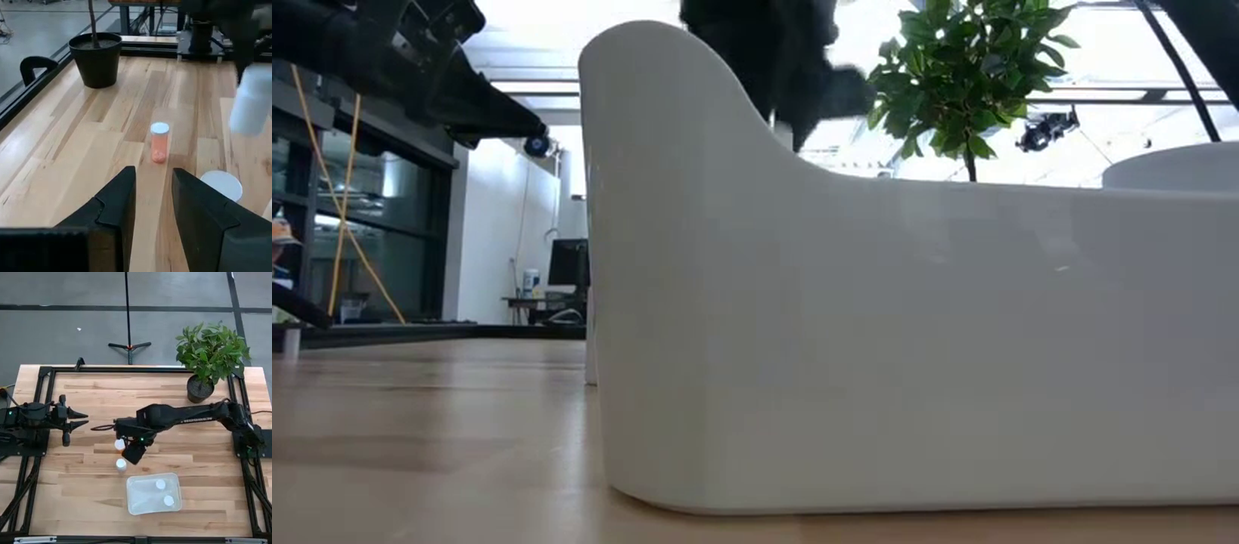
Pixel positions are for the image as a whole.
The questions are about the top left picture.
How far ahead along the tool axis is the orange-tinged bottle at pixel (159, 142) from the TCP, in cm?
23
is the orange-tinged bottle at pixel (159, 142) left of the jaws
No
